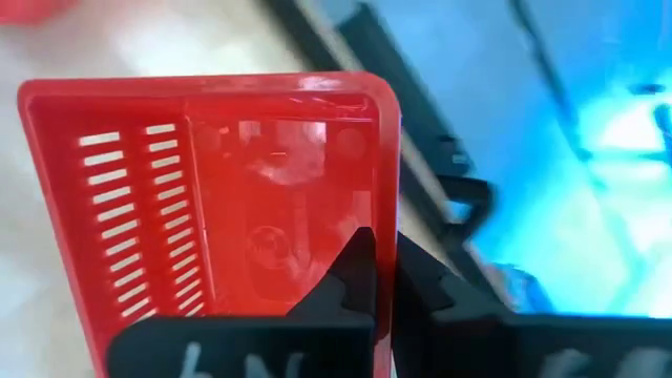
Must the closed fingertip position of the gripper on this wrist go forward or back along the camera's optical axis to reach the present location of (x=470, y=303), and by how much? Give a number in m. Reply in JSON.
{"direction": "back", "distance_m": 0.047}

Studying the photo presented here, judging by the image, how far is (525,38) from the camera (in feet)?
3.812

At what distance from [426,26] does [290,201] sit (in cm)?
99.3

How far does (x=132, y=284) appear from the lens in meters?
0.146

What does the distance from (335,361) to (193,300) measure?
162 mm

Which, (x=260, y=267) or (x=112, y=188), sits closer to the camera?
(x=112, y=188)

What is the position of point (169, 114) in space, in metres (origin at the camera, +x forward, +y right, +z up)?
(0.156, -0.077, 0.033)

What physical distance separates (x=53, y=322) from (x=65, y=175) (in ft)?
0.564

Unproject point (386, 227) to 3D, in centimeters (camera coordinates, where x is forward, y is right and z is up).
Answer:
(8.0, 1.2, -0.9)

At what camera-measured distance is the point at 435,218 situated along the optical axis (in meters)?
0.310

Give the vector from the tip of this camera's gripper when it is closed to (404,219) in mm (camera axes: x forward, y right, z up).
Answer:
(204, 52, -11)

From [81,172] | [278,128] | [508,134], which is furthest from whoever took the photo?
[508,134]

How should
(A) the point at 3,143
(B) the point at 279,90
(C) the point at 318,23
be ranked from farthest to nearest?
(C) the point at 318,23 → (A) the point at 3,143 → (B) the point at 279,90

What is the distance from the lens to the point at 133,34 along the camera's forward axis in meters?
0.226

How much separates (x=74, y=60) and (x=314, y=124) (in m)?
0.178

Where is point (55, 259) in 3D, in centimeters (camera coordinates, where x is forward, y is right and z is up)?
(22.3, -18.7, -4.8)

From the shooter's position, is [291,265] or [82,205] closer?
[82,205]

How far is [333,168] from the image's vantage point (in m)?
0.156

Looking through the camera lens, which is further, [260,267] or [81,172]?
[260,267]

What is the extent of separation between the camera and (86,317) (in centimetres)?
13.0

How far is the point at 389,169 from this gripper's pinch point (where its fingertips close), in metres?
0.039

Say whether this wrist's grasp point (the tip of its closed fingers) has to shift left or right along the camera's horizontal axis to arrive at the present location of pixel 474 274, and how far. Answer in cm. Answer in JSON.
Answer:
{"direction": "right", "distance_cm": 12.1}

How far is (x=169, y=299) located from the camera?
0.162 meters

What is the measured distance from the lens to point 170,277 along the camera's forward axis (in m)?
0.163

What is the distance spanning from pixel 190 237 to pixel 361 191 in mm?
90

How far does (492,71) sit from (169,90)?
4.046 feet

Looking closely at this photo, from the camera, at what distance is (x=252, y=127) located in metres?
0.158
